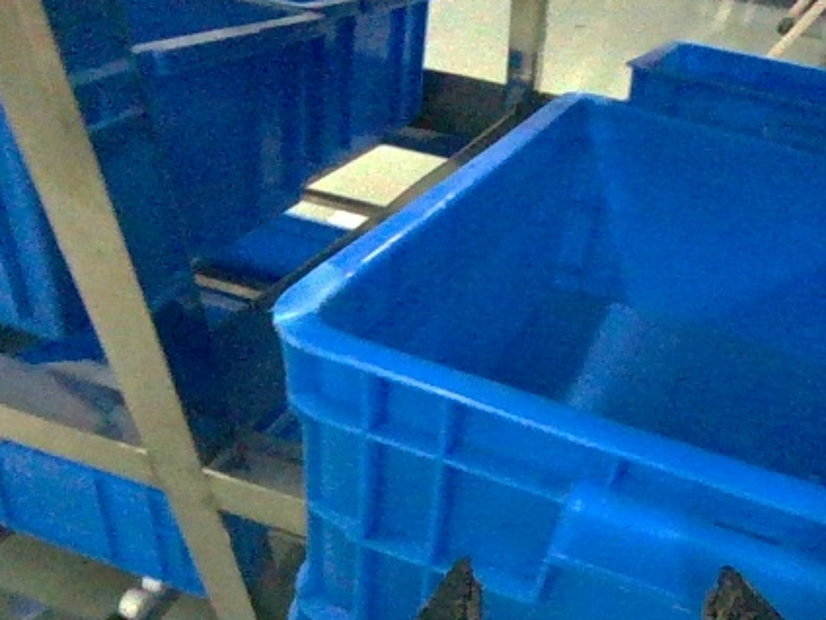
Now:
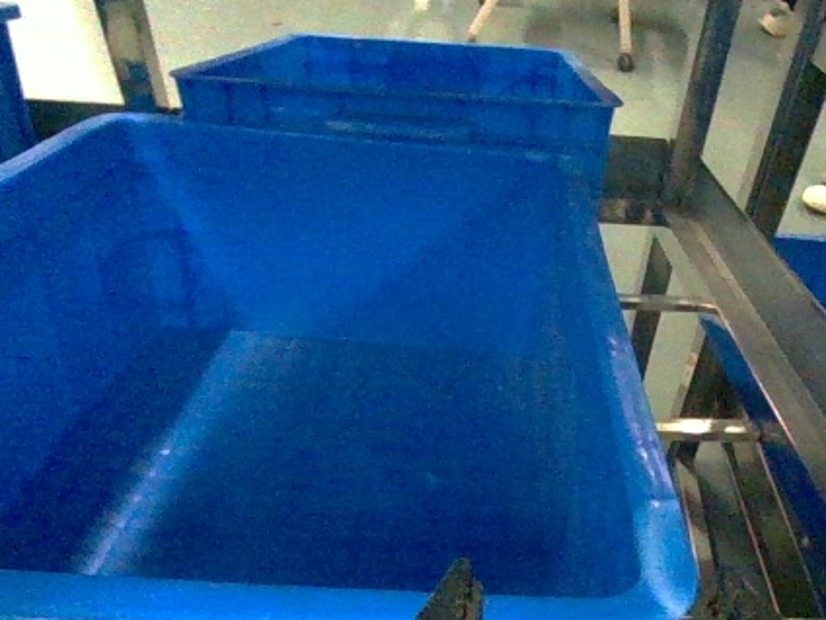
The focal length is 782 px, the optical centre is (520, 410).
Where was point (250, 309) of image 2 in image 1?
[638, 287]
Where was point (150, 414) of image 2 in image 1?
[556, 364]
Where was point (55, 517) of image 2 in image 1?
hidden
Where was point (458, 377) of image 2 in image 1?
out of view
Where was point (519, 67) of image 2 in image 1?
out of view
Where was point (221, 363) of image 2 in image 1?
[610, 331]
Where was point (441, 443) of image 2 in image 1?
[822, 451]
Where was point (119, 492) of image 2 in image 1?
hidden
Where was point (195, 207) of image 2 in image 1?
[623, 185]
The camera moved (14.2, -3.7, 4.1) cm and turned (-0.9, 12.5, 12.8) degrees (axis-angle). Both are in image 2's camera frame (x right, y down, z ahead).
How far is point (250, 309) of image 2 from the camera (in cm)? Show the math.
Same point in image 1: (638, 287)
Lens distortion: small
With the camera's turn undone = (638, 287) rotated by (0.9, -12.5, -12.8) degrees = (436, 271)
Shift in x = 436 − 250 = 186 px
Pixels from centre = 436 − 520 = -84 px
Depth = (focal length × move right − pixels from centre × move ahead) ÷ shift = (782 × 14.2 − (-84) × 4.1) ÷ 186 = (11104.4 − (-344.4)) ÷ 186 = 11448.8 ÷ 186 = 61.6 cm
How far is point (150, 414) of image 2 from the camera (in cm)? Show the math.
Same point in image 1: (556, 364)
Lens distortion: small
With the camera's turn undone = (556, 364) rotated by (0.9, -12.5, -12.8) degrees = (373, 363)
Shift in x = 373 − 150 = 223 px
Pixels from centre = 373 − 520 = -147 px
Depth = (focal length × move right − pixels from centre × move ahead) ÷ shift = (782 × 14.2 − (-147) × 4.1) ÷ 223 = (11104.4 − (-602.7)) ÷ 223 = 11707.1 ÷ 223 = 52.5 cm
